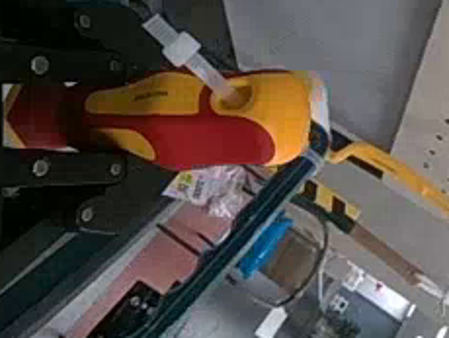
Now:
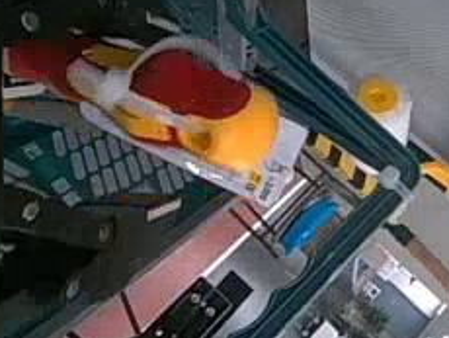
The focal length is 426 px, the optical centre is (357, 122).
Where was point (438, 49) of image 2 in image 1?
[353, 43]
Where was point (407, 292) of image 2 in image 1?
[375, 299]
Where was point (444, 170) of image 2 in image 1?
[363, 148]
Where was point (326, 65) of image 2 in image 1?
[250, 70]
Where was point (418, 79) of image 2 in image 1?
[341, 74]
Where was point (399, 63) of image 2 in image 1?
[321, 61]
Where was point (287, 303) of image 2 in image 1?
[214, 263]
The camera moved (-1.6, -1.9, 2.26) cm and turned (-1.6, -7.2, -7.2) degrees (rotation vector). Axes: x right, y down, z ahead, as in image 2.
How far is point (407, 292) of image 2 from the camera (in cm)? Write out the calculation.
Same point in image 1: (375, 299)
Lens distortion: small
Without the rotation = (375, 299) rotated by (1.6, 7.2, 7.2) degrees = (407, 291)
Shift in y = 291 - 292 = -1 px, too small to triangulate
Estimated depth: about 378.7 cm
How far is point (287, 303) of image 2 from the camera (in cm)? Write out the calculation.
Same point in image 1: (214, 263)
Lens distortion: small
Without the rotation = (214, 263) rotated by (1.6, 7.2, 7.2) degrees = (257, 230)
Shift in y = 230 - 303 = -73 px
Pixels from centre = 230 - 122 = 108 px
Depth = (focal length * move down - pixels from centre * move ahead) / shift = (426 * (-1.9) - 108 * 2.26) / (-73) = (-809.4 - 244.08) / (-73) = -1053.48 / (-73) = 14.4 cm
